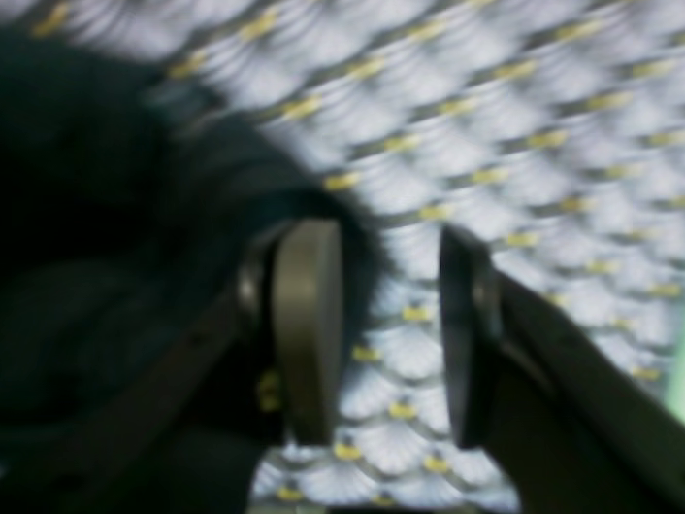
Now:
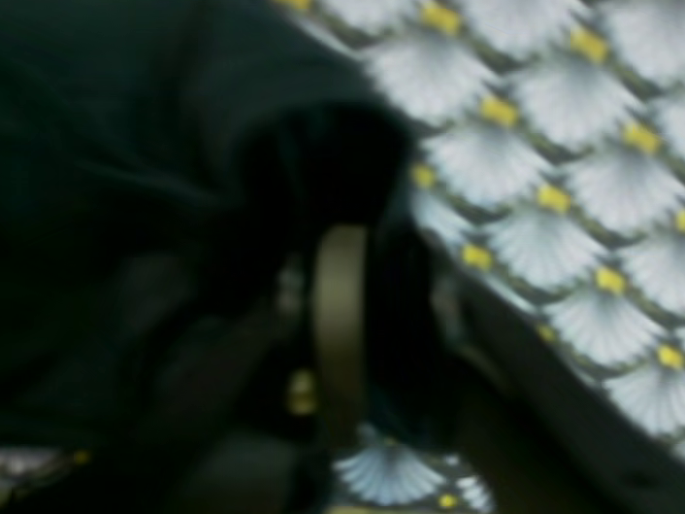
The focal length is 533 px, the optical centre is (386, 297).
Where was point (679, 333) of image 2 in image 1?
hidden
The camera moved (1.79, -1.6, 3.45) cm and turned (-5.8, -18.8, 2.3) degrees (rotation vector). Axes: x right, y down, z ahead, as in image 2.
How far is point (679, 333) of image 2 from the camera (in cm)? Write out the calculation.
In image 1: hidden, so can't triangulate
Estimated depth ≈ 15.4 cm
